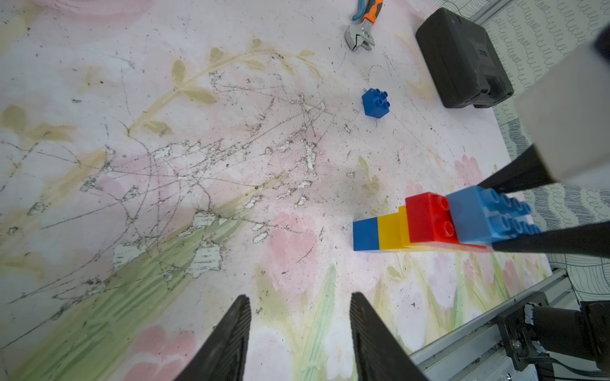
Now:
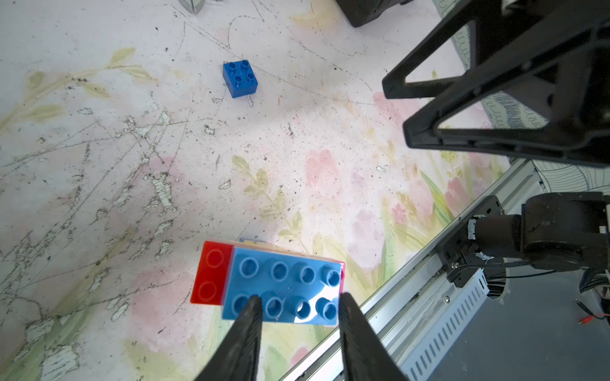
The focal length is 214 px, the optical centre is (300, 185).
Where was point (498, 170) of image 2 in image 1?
[543, 272]
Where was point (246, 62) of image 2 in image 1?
[386, 93]
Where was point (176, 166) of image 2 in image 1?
[322, 143]
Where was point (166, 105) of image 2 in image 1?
[324, 98]
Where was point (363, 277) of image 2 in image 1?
[438, 313]
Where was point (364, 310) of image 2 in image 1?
[437, 349]
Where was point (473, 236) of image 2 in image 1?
[531, 321]
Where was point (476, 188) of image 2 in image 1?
[526, 278]
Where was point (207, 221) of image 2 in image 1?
[334, 196]
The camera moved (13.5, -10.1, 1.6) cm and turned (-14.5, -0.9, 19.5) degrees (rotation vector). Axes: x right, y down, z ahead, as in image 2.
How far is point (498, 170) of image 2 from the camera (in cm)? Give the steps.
In image 1: (543, 272)
Lens distortion: small
Without the rotation = (543, 272) rotated by (14.5, 0.9, -19.5) degrees = (552, 132)
Parallax in x = 552 - 498 = 54 px
Pixels from centre = 552 - 300 = 252 px
Depth = (focal length * move right - pixels from centre * move ahead) / parallax = (214 * 13.5 - 252 * 1.6) / 54 = (2889 - 403.2) / 54 = 2485.8 / 54 = 46.0 cm
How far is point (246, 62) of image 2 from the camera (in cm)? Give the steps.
In image 1: (386, 93)
Lens distortion: small, but non-square pixels can throw off triangulation
Estimated depth ≈ 25.8 cm
